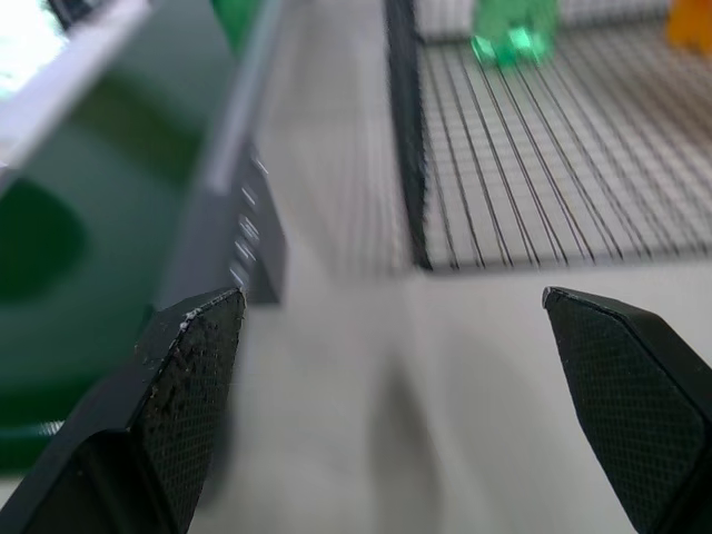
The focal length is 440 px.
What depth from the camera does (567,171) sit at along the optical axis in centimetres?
24.6

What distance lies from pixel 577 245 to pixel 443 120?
126 millimetres

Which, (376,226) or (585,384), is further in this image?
(376,226)

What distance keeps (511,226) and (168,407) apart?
19.4 centimetres

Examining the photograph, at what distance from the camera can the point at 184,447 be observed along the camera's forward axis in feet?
0.225

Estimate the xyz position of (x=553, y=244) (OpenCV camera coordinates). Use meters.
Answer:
(0.095, -0.012, 0.210)

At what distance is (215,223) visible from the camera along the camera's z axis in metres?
0.136

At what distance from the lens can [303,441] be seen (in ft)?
0.520

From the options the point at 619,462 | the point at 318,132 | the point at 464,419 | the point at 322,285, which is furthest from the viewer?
the point at 318,132

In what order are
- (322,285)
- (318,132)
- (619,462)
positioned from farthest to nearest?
(318,132) > (322,285) > (619,462)

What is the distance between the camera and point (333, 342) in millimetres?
185

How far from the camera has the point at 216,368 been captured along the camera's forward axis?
0.084 metres

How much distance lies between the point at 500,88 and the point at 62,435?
31.8 cm

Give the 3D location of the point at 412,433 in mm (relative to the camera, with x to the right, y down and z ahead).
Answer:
(20, 59, 156)

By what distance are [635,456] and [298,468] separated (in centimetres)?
11.2

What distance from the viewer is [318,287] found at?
0.207m

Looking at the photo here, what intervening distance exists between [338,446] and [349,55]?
305 mm

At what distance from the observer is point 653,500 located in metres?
0.065

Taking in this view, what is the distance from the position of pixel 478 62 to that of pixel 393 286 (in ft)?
0.693

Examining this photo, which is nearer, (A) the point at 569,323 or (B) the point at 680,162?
(A) the point at 569,323

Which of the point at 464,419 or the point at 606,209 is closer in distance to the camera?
the point at 464,419

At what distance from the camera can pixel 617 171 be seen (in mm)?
240

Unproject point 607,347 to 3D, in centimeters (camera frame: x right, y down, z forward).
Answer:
(4.5, 1.4, 7.8)
